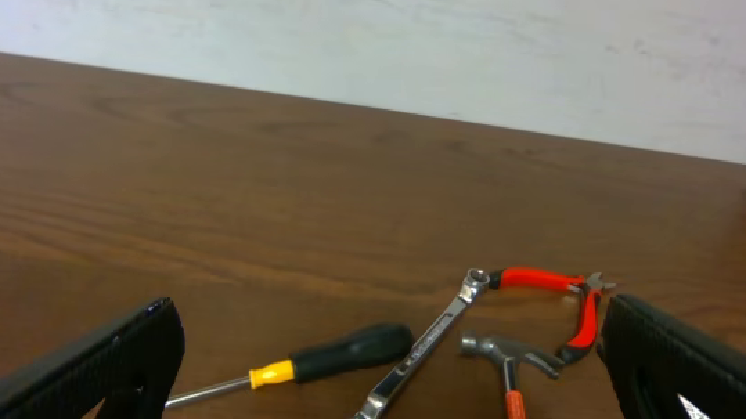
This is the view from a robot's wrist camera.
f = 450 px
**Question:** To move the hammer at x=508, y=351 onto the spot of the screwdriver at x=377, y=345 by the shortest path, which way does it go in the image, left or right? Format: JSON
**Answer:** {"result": "left"}

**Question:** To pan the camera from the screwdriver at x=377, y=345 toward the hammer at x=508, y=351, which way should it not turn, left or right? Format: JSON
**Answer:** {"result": "left"}

